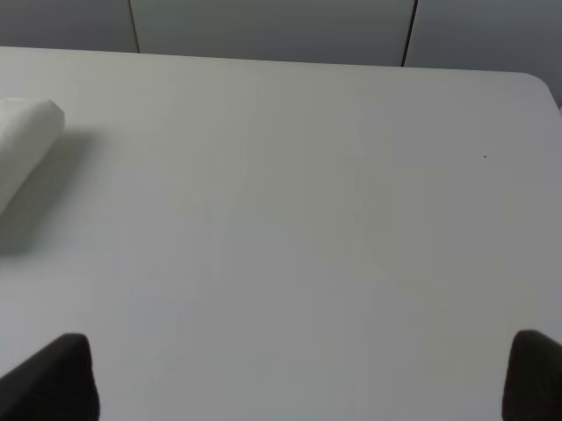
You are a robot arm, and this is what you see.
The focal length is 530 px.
How far does the camera sit from the point at 382,241 (m)? No need to be exact.
Answer:
0.47 m.
which is deeper the point at 452,383 or the spot @ 25,145
Answer:
The spot @ 25,145.
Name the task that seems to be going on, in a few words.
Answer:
Unclear, possibly handling a white object
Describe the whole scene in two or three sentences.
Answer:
A plain, pale grey surface fills most of the photo, with a grey panelled background beyond its far edge. A white, rounded object is partly visible at the left edge and casts a soft shadow. Two dark gripper fingers show at the bottom corners, with nothing held between them.
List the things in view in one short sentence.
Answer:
A pale tabletop, part of a white rounded object, two dark gripper tips and a grey panelled surface are in view.
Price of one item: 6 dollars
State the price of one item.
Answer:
One item costs 6 dollars.
